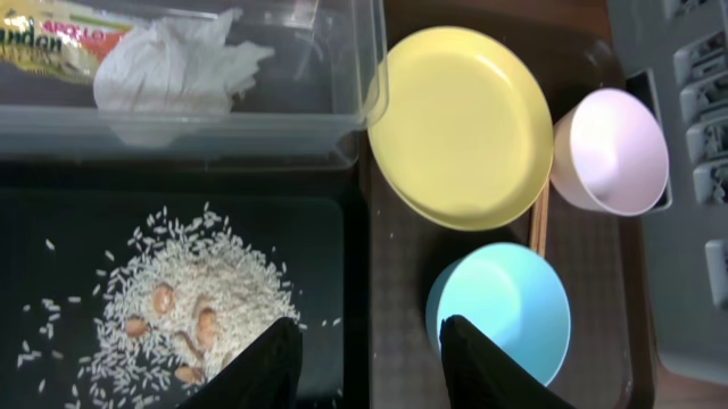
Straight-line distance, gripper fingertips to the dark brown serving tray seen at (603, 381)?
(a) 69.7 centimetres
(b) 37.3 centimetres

b

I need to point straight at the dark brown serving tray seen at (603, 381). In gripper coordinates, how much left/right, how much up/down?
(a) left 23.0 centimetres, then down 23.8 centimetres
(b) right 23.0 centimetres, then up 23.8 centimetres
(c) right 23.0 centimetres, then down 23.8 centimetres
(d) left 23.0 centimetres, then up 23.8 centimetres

c

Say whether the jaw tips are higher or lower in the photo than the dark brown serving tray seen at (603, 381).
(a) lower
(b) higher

b

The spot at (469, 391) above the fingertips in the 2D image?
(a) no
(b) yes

a

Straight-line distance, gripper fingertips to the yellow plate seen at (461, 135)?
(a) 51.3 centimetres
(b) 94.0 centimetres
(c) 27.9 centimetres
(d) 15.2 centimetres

c

